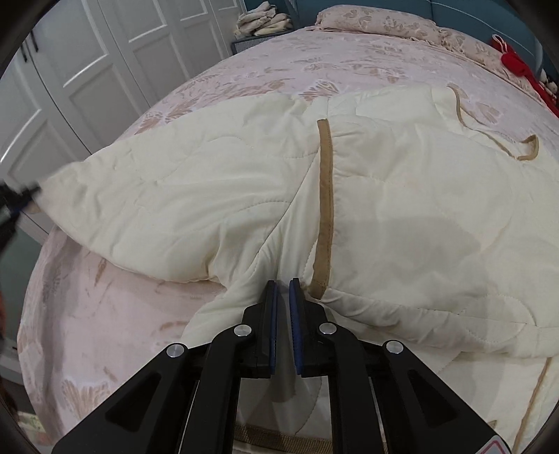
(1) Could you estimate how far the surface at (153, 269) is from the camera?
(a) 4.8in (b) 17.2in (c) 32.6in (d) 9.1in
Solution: (a)
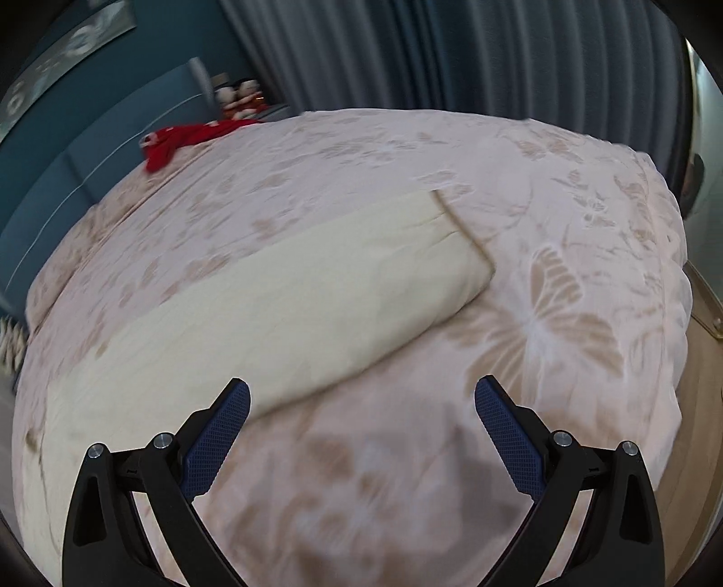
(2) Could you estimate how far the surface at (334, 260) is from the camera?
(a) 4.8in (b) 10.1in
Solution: (b)
